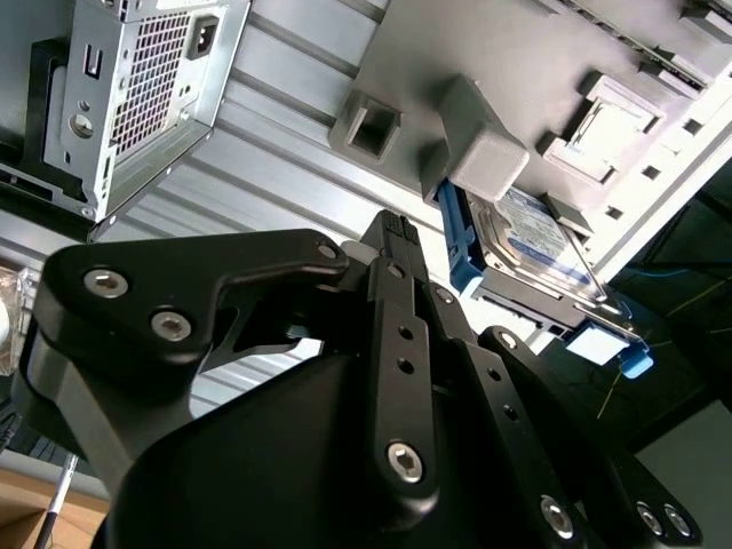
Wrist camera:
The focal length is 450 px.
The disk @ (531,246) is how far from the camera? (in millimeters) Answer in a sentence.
The range from the camera to the disk @ (531,246) is 265 mm.
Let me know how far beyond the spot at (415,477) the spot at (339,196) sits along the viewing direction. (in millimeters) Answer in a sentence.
The spot at (339,196) is farther from the camera than the spot at (415,477) by 311 mm.
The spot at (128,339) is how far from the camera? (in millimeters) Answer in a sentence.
Seen from the camera, the spot at (128,339) lies at a depth of 67 mm.
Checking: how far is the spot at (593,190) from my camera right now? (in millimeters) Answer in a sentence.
The distance from the camera to the spot at (593,190) is 353 mm.
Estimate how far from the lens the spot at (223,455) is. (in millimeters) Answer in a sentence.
The spot at (223,455) appears at a camera distance of 61 mm.
